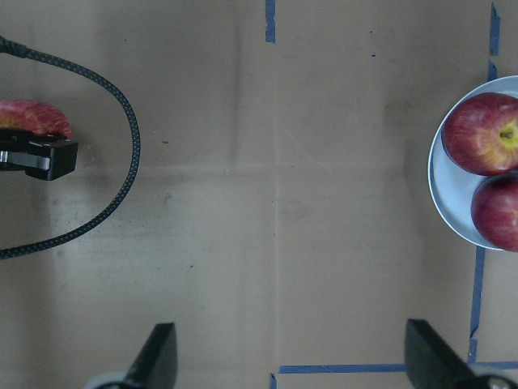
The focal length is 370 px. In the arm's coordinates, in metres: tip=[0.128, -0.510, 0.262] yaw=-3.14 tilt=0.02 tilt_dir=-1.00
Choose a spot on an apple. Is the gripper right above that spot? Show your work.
Apple: at (479, 137)
Going straight down, the gripper lands at: (274, 228)
Error right in the image ≈ 0.184 m
Error up in the image ≈ 0.093 m
Image right, in the arm's axes = (cos(yaw), sin(yaw)) = (cos(-3.14), sin(-3.14)) = (-1.000, -0.002)
Image up, in the arm's axes = (-sin(yaw), cos(yaw)) = (0.002, -1.000)
Move = error right · image right + error up · image up = 0.184 · (-1.000, -0.002) + 0.093 · (0.002, -1.000) = (-0.184, -0.093) m
Target = tip + move = (0.128, -0.510) + (-0.184, -0.093) = (-0.056, -0.603) m
Length of the move = √((-0.184)² + (-0.093)²) = 0.206 m
Lined up (within 0.02 m)? 0.206 ≥ 0.02, so no
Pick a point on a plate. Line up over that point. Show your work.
Plate: at (454, 185)
Going straight down, the gripper lands at: (274, 228)
Error right in the image ≈ 0.195 m
Error up in the image ≈ 0.045 m
Image right, in the arm's axes = (cos(yaw), sin(yaw)) = (cos(-3.14), sin(-3.14)) = (-1.000, -0.002)
Image up, in the arm's axes = (-sin(yaw), cos(yaw)) = (0.002, -1.000)
Move = error right · image right + error up · image up = 0.195 · (-1.000, -0.002) + 0.045 · (0.002, -1.000) = (-0.195, -0.045) m
Target = tip + move = (0.128, -0.510) + (-0.195, -0.045) = (-0.067, -0.555) m
Length of the move = √((-0.195)² + (-0.045)²) = 0.200 m
Lined up before moving (within 0.02 m)? 0.200 ≥ 0.02, so no
